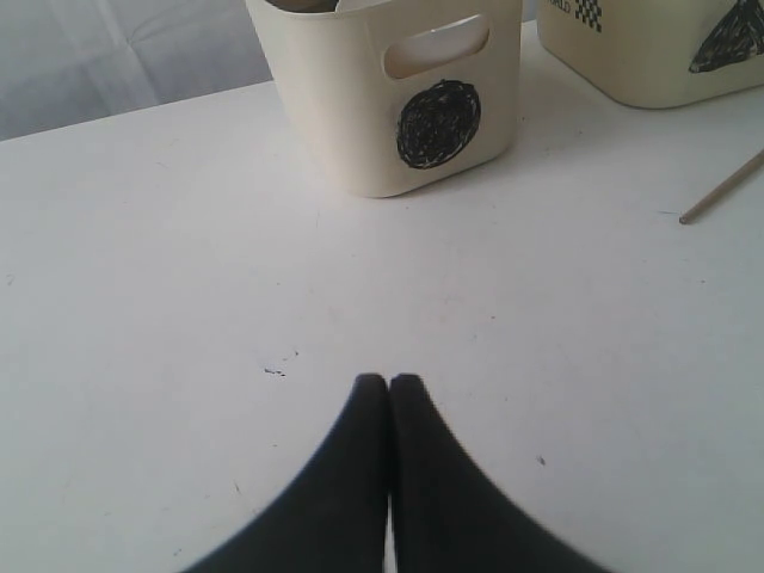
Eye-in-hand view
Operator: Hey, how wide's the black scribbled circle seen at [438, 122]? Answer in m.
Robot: Around 0.069 metres
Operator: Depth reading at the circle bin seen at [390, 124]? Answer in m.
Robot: Around 0.416 metres
